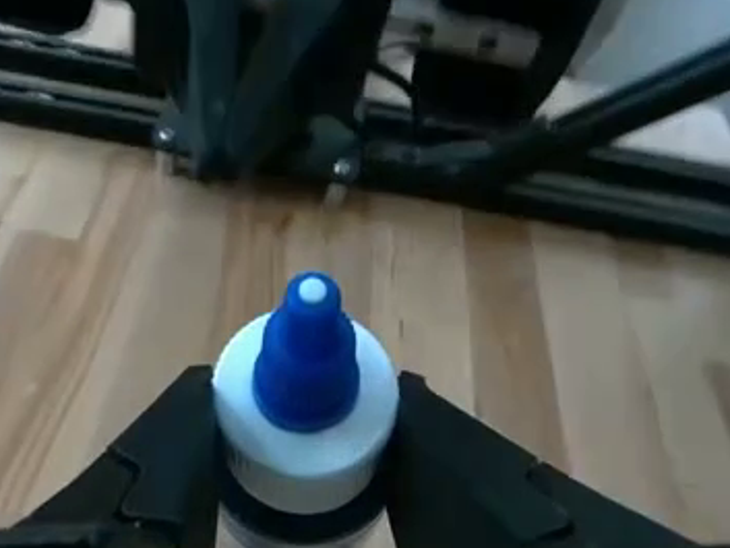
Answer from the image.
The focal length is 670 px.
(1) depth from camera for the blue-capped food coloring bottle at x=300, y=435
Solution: ~86 millimetres.
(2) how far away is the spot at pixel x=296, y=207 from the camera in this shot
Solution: ~412 millimetres.
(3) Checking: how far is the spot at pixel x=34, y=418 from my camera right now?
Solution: ~278 millimetres.
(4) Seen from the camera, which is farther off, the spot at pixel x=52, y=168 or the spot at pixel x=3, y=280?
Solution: The spot at pixel x=52, y=168.
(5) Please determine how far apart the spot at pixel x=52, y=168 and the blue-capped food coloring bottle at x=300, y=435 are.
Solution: ~359 millimetres.
